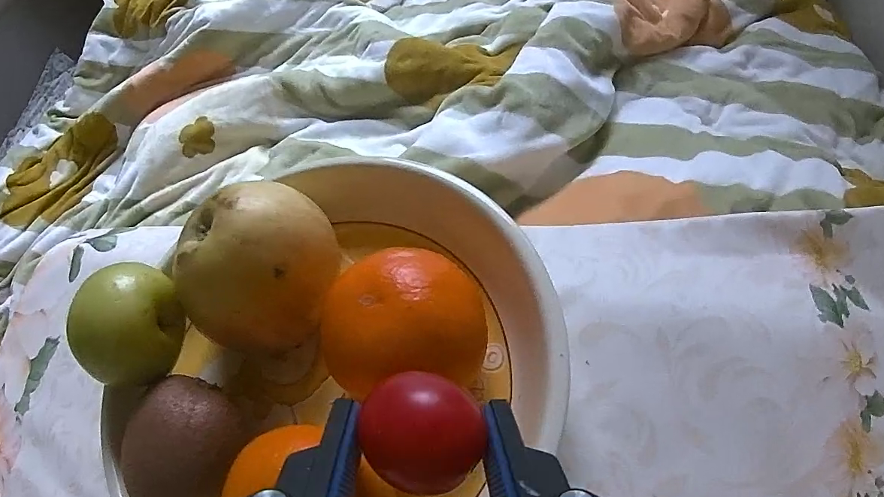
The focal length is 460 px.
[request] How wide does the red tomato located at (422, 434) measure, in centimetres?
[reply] 3.0 cm
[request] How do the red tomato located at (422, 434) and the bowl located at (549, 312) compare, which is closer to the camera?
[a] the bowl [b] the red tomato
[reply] b
